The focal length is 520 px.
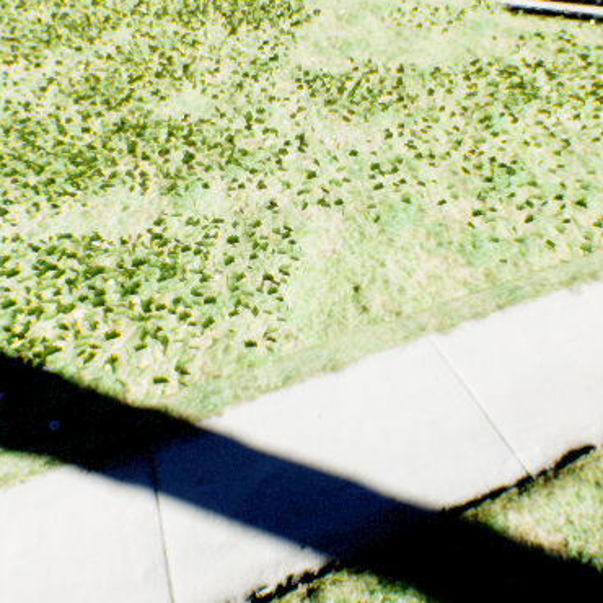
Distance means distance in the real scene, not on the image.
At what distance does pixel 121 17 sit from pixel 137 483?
9032mm

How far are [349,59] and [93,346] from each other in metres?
5.91

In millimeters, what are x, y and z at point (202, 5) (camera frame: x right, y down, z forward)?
(-1970, -5871, 9585)

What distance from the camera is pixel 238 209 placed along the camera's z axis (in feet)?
17.8

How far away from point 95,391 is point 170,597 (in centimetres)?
156

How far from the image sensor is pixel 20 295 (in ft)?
15.3

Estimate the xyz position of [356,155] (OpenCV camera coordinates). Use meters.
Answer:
(0.65, -1.76, 6.06)

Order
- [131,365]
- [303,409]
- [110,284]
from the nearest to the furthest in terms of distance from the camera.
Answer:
[303,409] < [131,365] < [110,284]

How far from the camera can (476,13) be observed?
9122 millimetres

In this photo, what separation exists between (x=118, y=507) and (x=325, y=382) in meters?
1.57

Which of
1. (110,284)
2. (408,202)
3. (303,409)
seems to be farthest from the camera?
(408,202)

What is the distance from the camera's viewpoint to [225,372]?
4.15 m

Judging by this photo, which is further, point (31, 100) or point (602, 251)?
point (31, 100)

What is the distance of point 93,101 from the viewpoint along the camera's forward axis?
22.6 feet

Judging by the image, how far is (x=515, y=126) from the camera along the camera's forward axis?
255 inches

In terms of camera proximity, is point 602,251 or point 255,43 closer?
point 602,251

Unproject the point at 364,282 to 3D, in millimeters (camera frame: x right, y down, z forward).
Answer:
(561, -191, 4744)

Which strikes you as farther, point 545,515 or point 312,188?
point 312,188

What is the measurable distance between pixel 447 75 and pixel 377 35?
6.27 feet

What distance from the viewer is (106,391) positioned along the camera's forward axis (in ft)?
13.3

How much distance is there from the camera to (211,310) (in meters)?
4.55

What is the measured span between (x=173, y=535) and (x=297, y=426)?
998mm

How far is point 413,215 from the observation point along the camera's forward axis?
5.34 m
